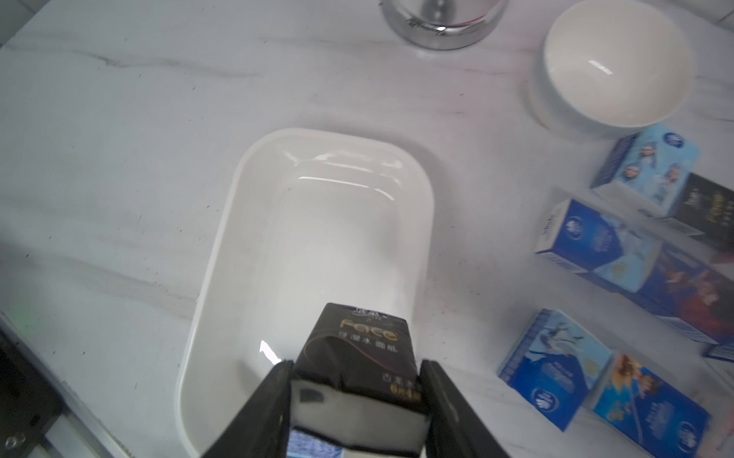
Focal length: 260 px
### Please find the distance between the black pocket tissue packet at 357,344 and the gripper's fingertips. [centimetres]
1.0 cm

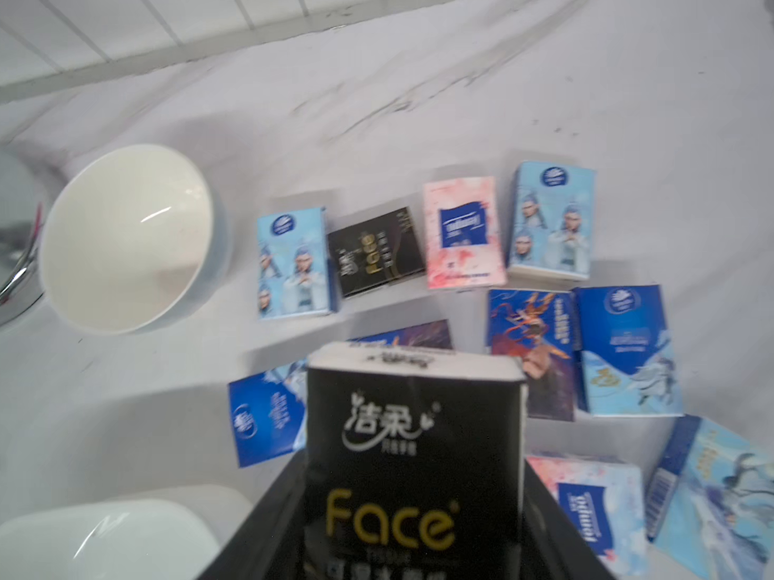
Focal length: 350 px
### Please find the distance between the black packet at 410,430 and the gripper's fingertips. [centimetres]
3.3 cm

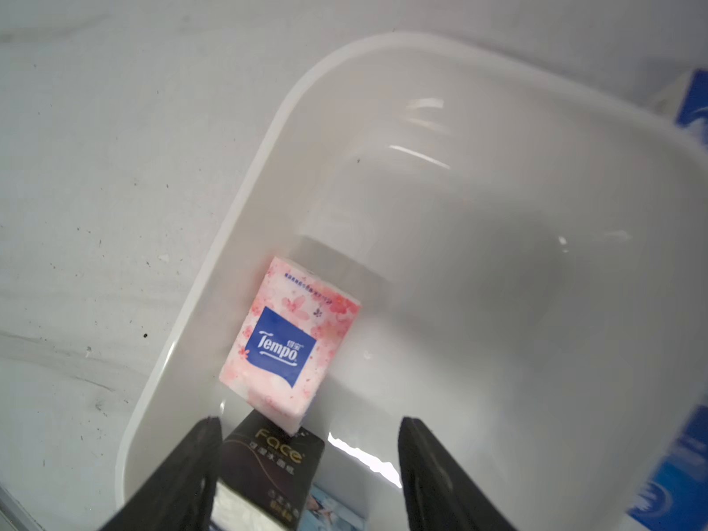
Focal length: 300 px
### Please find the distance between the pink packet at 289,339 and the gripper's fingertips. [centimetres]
6.4 cm

